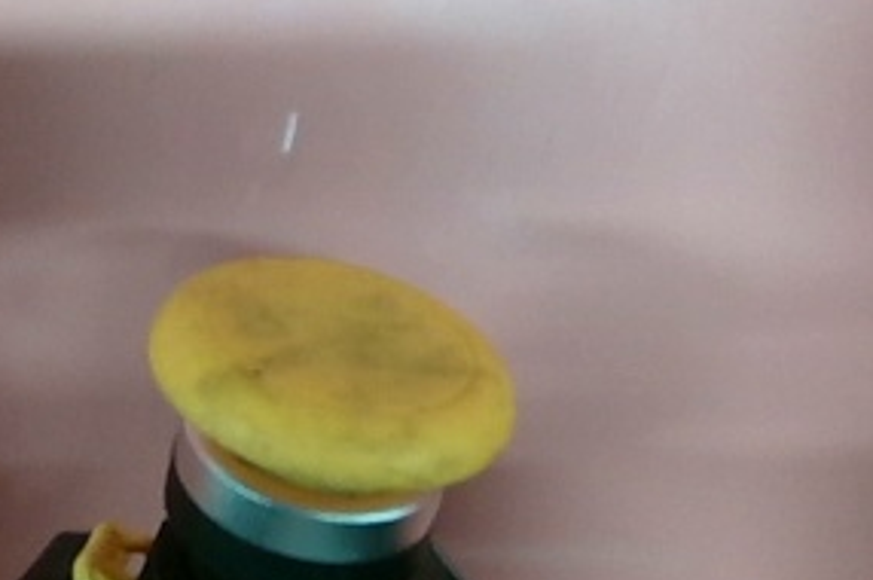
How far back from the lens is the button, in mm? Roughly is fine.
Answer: 120 mm
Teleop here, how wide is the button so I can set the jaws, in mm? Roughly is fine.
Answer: 40 mm
